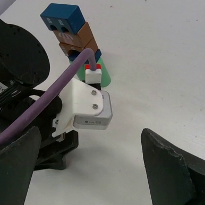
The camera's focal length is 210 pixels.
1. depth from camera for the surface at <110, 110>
It's about 22.3 centimetres away.
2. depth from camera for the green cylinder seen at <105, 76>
It's about 40.4 centimetres away.
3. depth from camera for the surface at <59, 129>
It's about 22.8 centimetres away.
